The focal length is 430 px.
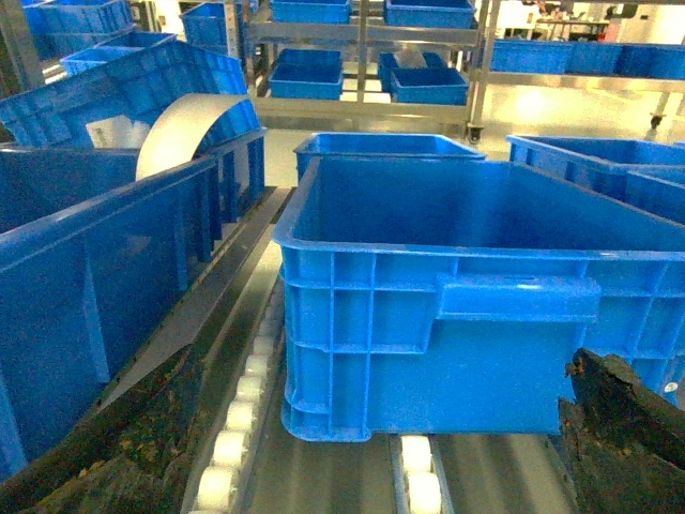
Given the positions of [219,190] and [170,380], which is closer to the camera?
[170,380]

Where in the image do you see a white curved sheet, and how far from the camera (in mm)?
(187,122), 599 mm

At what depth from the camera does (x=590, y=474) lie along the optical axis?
3.50 inches

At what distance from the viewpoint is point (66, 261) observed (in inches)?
12.32

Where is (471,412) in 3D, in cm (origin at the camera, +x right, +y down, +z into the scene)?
(9.0, 11.3, 33.2)

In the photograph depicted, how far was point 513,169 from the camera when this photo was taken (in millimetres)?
656

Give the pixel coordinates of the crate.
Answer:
(460, 290)

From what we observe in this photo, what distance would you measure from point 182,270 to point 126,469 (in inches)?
20.06

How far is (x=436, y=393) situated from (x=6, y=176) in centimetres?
69.1

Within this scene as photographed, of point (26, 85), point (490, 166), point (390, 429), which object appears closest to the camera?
point (390, 429)

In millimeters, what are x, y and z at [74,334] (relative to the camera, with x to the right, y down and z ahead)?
(-219, 53, 333)

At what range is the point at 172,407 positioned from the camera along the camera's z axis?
84mm

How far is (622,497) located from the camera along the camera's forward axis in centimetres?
7.8

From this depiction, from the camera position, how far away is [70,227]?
0.303 metres

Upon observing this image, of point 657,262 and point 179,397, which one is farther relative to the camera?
point 657,262

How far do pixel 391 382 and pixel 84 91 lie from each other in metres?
0.634

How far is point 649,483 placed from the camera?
0.072m

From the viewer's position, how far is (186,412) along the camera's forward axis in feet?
0.295

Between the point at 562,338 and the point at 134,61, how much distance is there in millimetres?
672
